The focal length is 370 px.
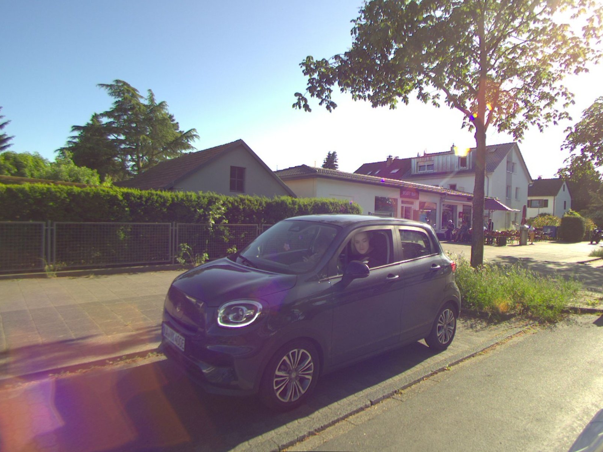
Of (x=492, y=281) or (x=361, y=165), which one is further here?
(x=361, y=165)

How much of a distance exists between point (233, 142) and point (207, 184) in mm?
2041

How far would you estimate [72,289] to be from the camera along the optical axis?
6480 millimetres

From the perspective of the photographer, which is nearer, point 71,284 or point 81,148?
point 71,284

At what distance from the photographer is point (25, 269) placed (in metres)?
7.79

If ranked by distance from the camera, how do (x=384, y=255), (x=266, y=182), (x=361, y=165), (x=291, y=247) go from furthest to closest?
(x=361, y=165)
(x=266, y=182)
(x=291, y=247)
(x=384, y=255)

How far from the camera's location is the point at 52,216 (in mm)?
7862

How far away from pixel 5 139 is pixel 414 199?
143 feet

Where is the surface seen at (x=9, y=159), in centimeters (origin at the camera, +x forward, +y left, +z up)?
(2093, 1589, 348)

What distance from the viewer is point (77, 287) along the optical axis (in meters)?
6.69

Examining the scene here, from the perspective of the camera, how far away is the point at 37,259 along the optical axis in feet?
25.7

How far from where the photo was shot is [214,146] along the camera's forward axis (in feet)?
57.1

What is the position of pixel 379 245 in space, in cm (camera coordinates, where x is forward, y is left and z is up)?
(428, -90, -22)

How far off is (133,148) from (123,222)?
134 feet

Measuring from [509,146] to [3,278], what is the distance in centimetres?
4296

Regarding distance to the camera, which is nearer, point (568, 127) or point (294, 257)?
point (294, 257)

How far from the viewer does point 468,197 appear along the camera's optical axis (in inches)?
1142

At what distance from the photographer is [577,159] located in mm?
20120

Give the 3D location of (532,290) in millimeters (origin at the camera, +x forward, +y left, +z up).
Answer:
(7089, -4461, -1202)

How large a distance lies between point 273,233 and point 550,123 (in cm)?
891

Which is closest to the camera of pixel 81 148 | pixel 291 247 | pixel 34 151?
pixel 291 247

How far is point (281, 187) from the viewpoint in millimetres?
17365

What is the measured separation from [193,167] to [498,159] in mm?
33759
